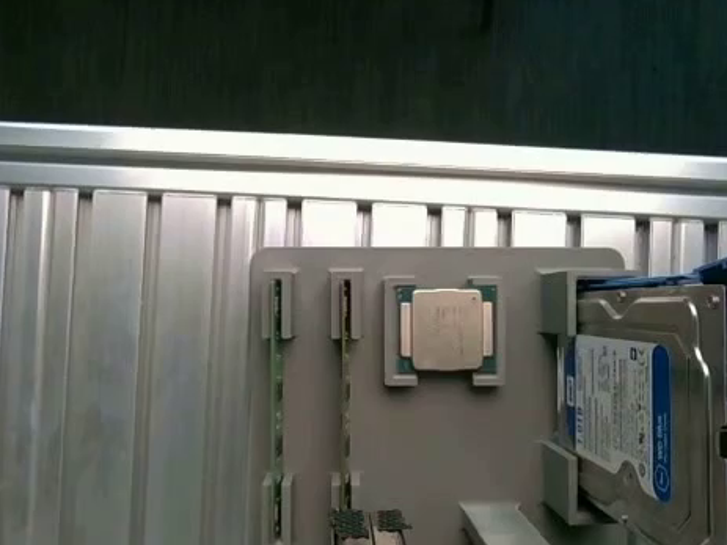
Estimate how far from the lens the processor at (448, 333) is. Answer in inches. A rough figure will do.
13

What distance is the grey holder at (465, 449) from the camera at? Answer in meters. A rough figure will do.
0.34

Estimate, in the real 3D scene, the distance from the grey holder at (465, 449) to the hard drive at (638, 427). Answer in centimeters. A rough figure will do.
11

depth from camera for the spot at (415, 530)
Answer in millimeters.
335

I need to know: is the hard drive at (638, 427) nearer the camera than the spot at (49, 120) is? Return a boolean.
true

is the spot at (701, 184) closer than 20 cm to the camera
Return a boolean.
false

